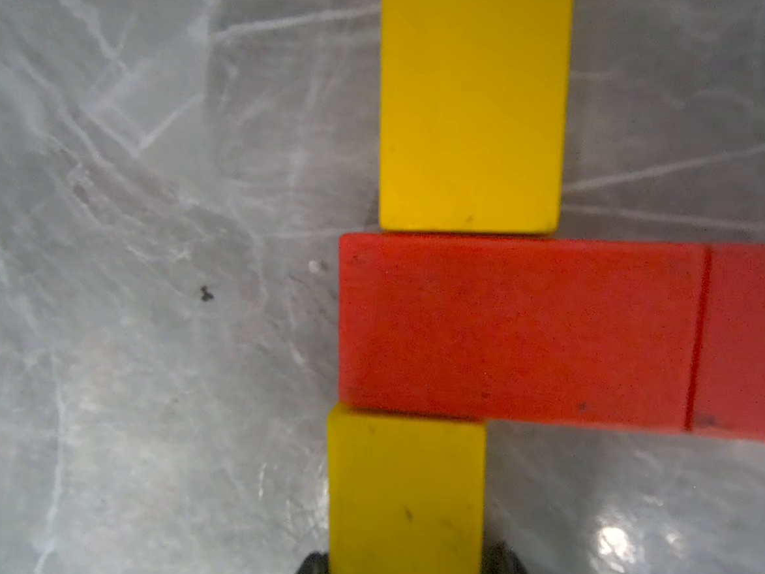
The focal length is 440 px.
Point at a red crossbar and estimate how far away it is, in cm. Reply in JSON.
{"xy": [516, 327], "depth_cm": 7.3}
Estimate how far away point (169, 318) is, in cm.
9.8
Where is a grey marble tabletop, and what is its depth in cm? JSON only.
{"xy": [22, 352], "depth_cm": 10.5}
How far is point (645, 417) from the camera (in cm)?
7.2
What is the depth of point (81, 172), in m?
0.096
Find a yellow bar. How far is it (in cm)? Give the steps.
Location: (405, 482)
Opposite edges: (329, 565), (480, 565)
Apparent span = 480 - 329 = 151 px
Physical span ≈ 2.9 cm
Distance = focal length × physical span / apparent span = 440 × 2.9 / 151 = 8.5 cm
